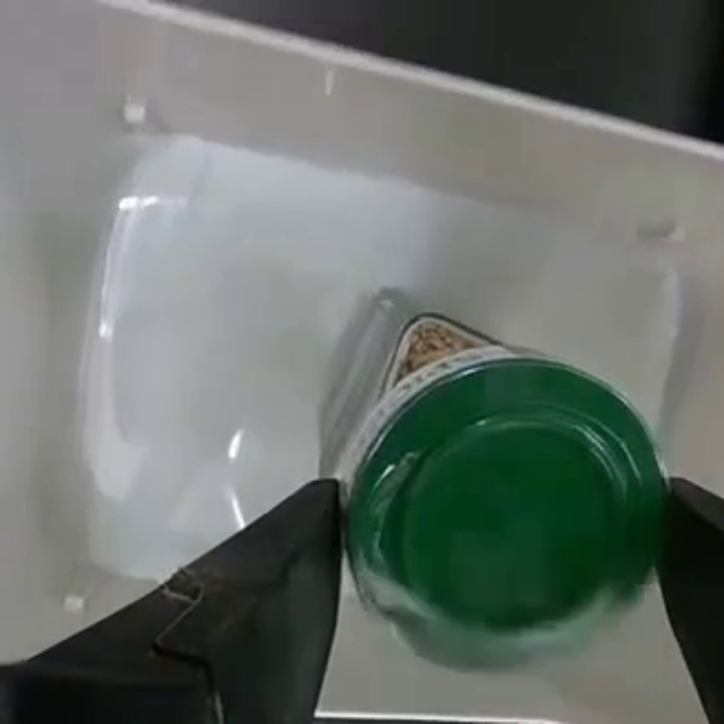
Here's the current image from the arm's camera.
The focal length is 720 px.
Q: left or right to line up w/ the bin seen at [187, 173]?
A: For alignment with the bin, the direction of travel is left.
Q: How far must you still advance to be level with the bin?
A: Ignoring sideways offset, the bin is ahead of the fingertips along the gripper's axis by 10.3cm.
